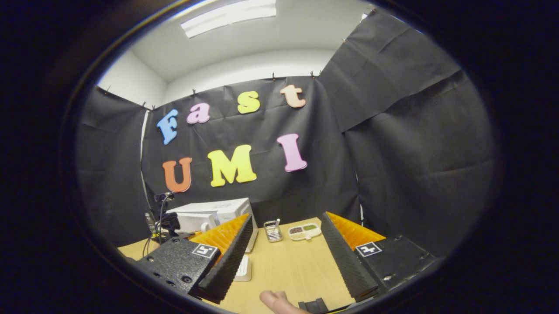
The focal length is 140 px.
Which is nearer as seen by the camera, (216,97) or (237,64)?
(216,97)

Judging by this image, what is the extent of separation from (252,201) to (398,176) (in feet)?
3.12

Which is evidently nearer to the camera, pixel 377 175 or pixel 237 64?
pixel 377 175

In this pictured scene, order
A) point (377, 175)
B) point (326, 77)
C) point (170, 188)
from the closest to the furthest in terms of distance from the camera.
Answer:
point (377, 175), point (170, 188), point (326, 77)

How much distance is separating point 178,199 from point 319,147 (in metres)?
1.21

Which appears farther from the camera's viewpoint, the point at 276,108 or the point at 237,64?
the point at 237,64

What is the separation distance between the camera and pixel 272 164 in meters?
1.00

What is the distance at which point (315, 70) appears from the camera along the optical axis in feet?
3.95

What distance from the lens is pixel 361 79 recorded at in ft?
2.11

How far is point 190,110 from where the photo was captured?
40.06 inches

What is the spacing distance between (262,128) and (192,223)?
876 mm

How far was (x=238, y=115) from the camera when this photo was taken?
105.9cm

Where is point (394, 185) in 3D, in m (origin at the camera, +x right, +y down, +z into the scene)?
(0.653, 0.164, 0.596)

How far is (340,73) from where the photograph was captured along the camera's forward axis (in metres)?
0.81

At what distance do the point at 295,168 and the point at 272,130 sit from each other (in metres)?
0.36

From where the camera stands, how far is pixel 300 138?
102.7 cm

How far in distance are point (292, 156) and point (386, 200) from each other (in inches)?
29.25

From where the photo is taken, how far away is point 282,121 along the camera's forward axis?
1.06m

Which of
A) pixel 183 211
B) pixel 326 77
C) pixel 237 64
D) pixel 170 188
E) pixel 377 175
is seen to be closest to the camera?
pixel 183 211

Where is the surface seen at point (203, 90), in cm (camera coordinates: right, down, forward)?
(-81.1, -83.0, 113.8)

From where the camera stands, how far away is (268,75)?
121.0cm

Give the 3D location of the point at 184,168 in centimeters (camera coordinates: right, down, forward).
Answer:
(-75.6, 8.1, 92.4)

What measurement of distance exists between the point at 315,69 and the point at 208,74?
4.112ft
